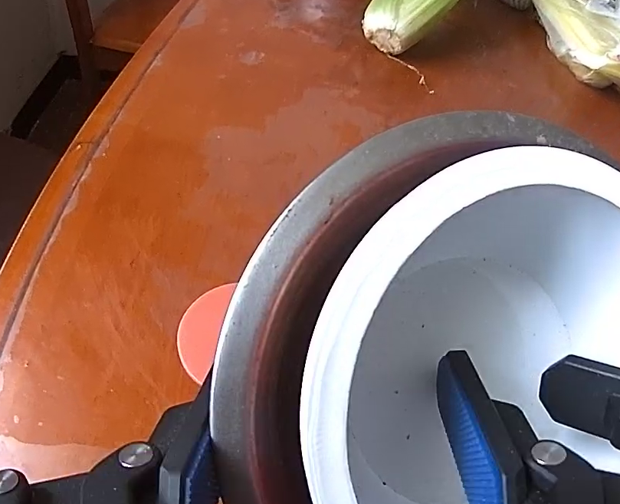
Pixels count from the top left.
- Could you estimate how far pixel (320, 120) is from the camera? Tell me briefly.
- It's about 29 centimetres away.
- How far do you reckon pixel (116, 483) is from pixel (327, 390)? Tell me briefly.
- I get 4 centimetres.
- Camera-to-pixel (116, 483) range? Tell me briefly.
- The depth is 7 centimetres.
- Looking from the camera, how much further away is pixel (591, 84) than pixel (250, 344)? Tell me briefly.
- 31 centimetres.
